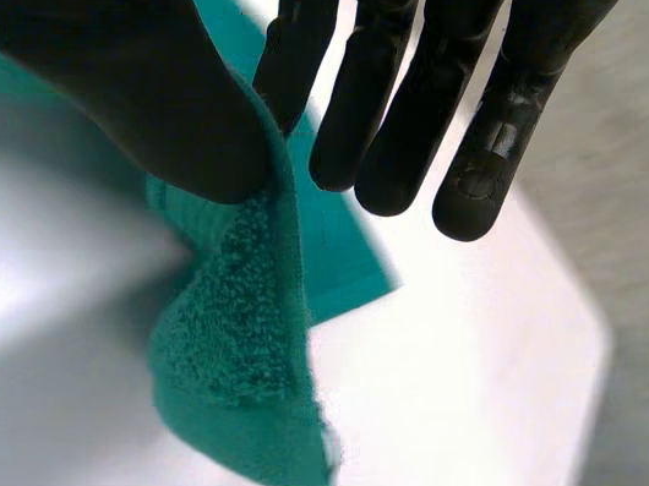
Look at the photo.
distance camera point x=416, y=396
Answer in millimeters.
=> Looks like 377 millimeters.
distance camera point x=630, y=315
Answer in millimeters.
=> Looks like 681 millimeters.
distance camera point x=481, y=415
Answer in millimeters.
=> Looks like 421 millimeters.
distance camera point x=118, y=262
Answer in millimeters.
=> Looks like 273 millimeters.
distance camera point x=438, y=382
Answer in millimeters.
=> Looks like 401 millimeters.
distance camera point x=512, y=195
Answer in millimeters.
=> Looks like 684 millimeters.
